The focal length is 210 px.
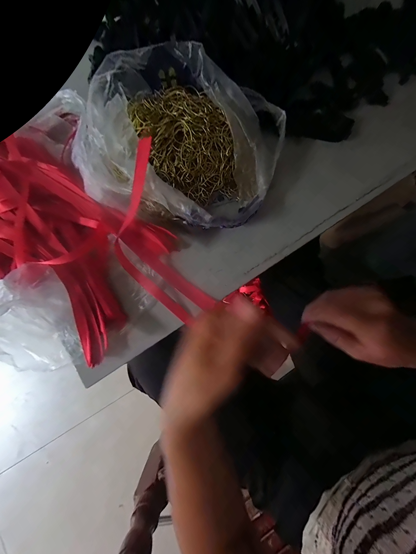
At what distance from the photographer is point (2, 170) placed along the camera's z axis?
274 millimetres

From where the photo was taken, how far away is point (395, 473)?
0.220 m

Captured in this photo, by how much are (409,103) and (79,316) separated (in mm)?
592

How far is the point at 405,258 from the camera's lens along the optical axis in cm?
46.7

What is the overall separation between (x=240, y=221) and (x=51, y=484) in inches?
42.09

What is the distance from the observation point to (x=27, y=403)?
0.767 meters

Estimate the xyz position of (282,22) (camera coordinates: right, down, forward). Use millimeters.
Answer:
(91, -314, 259)

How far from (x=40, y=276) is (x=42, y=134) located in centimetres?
21.5

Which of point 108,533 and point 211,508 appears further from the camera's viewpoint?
point 108,533

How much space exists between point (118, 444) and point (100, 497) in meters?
0.149

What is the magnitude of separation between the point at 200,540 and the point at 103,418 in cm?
87.9

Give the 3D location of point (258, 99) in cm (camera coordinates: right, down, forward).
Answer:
(6.8, -23.9, 28.4)

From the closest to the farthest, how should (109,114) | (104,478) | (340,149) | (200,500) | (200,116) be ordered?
(200,500) < (109,114) < (200,116) < (340,149) < (104,478)

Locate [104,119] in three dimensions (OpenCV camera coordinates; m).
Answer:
(-0.117, -0.178, 0.238)

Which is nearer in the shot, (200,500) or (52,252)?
(200,500)

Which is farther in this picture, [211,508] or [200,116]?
[200,116]

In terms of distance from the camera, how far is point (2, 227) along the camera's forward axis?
27.1 centimetres

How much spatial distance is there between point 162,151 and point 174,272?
157 mm

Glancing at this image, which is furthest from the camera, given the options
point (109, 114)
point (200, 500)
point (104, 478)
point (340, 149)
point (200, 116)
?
point (104, 478)

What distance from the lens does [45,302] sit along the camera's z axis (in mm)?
258

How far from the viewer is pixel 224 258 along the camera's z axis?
292 mm

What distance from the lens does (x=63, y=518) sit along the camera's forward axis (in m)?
0.688

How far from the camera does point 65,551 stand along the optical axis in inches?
25.52
